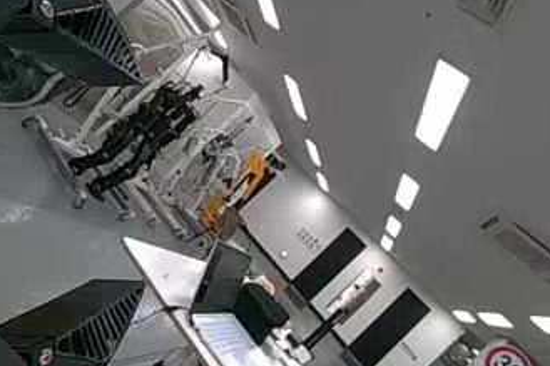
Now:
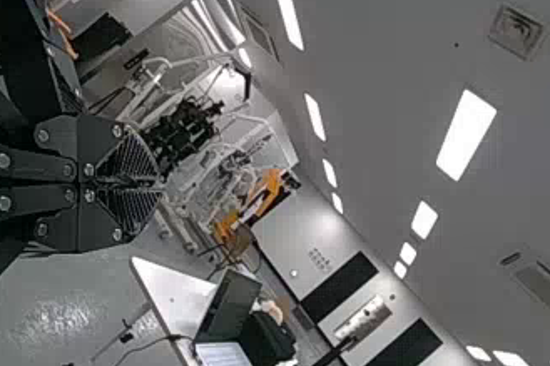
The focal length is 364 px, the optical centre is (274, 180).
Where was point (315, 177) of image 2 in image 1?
[299, 158]
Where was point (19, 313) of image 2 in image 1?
[14, 304]
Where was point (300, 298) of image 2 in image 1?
[291, 277]
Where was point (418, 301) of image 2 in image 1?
[405, 272]
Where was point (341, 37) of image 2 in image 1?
[316, 14]
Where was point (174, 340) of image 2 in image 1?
[171, 311]
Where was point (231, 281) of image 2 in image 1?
[222, 253]
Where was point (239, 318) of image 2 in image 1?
[233, 290]
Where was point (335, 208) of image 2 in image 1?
[320, 186]
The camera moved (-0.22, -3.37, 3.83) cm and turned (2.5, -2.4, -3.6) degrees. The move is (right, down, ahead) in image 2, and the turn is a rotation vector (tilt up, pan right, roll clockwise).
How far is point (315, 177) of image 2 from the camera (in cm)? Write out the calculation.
Match in image 1: (299, 158)
Lens distortion: small
With the camera's turn undone = (299, 158) rotated by (-2.5, 2.4, 3.6) degrees = (315, 176)
Parallax in y = 176 − 177 = -1 px, too small to triangulate
Estimated depth ≈ 842.9 cm
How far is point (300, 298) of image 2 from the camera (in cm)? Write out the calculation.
Match in image 1: (291, 277)
Lens distortion: small
With the camera's turn undone = (291, 277) rotated by (-2.5, 2.4, 3.6) degrees = (300, 296)
Parallax in y = 296 − 298 = -2 px, too small to triangulate
Estimated depth ≈ 784.2 cm
